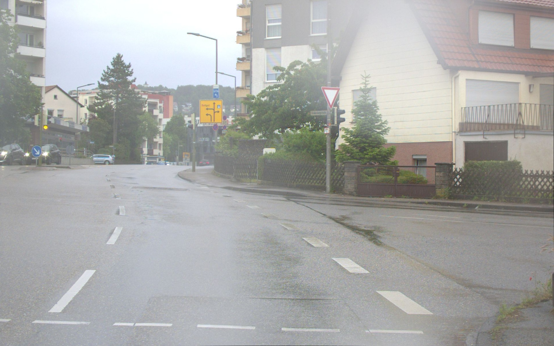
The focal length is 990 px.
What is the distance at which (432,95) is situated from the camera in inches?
1380

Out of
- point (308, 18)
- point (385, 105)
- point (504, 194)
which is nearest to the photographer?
point (504, 194)

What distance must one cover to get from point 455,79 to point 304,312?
25.8 m

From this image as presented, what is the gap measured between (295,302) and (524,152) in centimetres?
2280

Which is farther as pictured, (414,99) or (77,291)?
(414,99)

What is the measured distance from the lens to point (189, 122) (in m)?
63.5

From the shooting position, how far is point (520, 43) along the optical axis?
35668 millimetres

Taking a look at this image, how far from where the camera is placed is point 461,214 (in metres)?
23.1

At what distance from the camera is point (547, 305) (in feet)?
31.0

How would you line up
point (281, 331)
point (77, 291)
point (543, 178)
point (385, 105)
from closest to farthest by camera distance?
point (281, 331) → point (77, 291) → point (543, 178) → point (385, 105)

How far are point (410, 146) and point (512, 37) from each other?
5.35m

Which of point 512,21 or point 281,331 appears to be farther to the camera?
point 512,21

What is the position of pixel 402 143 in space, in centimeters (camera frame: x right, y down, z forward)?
(475, -97, 3680)

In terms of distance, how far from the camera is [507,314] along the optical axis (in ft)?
28.1

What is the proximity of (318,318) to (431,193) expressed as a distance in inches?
873

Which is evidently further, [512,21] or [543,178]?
[512,21]

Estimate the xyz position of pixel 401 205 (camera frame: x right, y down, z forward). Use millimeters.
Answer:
(3452, 977, 27100)

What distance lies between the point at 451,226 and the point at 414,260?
5877 millimetres

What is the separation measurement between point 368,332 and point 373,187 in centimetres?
2369

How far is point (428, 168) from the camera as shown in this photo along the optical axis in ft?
117

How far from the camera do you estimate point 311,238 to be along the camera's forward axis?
1665cm

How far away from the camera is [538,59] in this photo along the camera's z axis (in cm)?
3571

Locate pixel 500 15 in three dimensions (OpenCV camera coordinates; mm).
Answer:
(8043, -5476, 35292)
